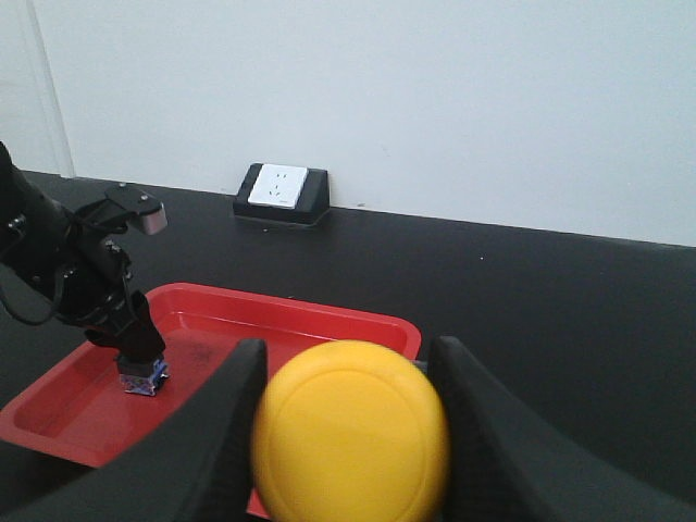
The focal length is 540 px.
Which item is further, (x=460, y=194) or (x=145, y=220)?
(x=460, y=194)

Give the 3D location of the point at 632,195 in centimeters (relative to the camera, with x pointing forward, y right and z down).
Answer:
(80.4, 42.2, -7.3)

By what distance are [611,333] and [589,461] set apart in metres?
0.611

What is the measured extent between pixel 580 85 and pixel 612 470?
2.591ft

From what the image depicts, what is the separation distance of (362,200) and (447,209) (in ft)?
0.491

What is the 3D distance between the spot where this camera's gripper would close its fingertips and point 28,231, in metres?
0.352

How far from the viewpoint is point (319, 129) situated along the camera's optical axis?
36.19 inches

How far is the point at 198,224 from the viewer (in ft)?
2.971

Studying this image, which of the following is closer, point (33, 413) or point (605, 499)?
point (605, 499)

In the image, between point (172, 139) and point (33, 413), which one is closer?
point (33, 413)

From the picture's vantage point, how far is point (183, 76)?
958 millimetres

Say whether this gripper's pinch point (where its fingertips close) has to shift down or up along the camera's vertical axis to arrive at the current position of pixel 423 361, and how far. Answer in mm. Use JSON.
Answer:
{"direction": "down", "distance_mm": 94}

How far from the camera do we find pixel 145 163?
1.071 metres

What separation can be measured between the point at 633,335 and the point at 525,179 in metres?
0.311

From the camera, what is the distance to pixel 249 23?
874mm

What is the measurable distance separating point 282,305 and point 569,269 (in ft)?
1.333

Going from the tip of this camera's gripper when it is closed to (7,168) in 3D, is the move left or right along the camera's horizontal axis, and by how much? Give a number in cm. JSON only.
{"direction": "left", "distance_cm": 22.9}

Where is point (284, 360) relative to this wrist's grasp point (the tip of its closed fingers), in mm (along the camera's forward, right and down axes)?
(456, -68, 95)

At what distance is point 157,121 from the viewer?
1.019 metres

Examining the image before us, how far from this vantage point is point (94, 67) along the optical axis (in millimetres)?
1010

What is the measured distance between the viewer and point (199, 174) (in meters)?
1.041

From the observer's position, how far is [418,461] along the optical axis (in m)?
0.095

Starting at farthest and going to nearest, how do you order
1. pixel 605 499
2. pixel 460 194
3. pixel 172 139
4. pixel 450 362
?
pixel 172 139, pixel 460 194, pixel 450 362, pixel 605 499

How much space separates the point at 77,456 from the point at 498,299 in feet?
1.602

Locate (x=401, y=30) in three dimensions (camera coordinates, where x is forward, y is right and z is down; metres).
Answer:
(0.803, 0.080, -0.318)

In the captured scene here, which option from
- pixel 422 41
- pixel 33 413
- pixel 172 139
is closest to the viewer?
pixel 33 413

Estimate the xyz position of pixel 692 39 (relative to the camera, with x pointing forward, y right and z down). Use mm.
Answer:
(693, 441, -263)
